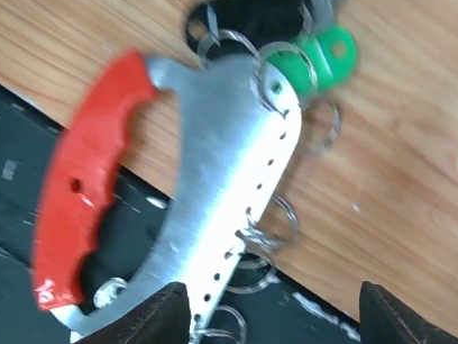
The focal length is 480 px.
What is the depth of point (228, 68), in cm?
17.5
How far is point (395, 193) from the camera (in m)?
0.185
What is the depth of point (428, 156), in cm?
17.9
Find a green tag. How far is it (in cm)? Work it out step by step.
Location: (327, 47)
Edges: (289, 80), (353, 38)
Size in the image = √((353 − 289)² + (80 − 38)²) = 77 px
Actual size ≈ 2.7 cm
Depth = focal length × actual size / size in the image = 480 × 2.7 / 77 = 16.8 cm
